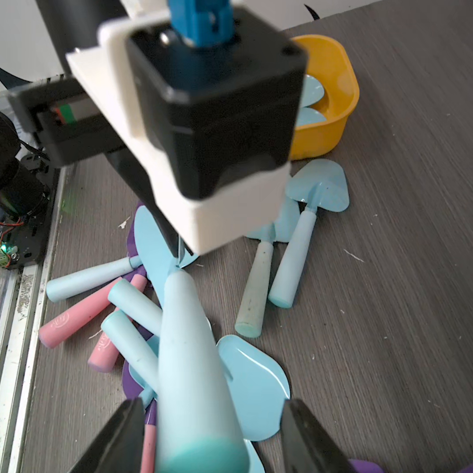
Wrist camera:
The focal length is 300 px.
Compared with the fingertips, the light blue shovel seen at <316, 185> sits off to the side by 11.1cm to the right.
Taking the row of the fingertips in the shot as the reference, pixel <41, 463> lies below it.
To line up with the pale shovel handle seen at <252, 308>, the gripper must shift right.
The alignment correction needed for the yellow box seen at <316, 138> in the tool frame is 11.6cm to the right and 3.6cm up.
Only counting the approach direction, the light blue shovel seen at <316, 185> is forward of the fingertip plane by 27.0cm.
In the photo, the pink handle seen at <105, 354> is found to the left of the gripper.
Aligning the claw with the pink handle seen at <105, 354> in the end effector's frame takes 11.4cm to the left and 13.7cm down.
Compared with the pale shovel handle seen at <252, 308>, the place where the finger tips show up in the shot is lower.
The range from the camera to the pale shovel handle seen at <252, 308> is 28.3cm.
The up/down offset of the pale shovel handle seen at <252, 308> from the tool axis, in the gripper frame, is 9.0cm down.
